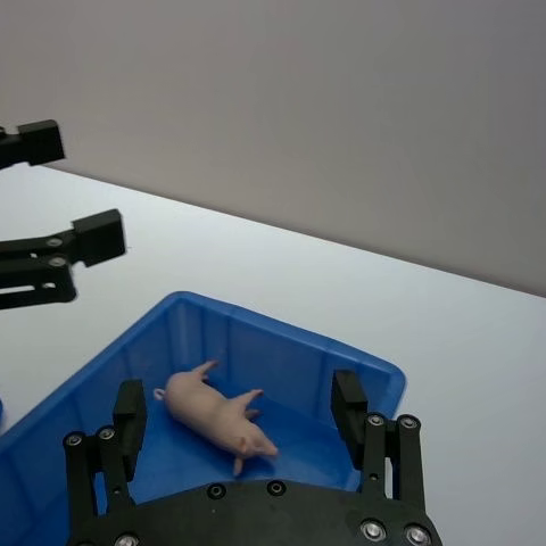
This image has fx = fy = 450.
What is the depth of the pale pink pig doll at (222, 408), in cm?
31.2
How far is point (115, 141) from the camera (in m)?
0.670
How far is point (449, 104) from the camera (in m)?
0.424
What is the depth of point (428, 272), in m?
0.494
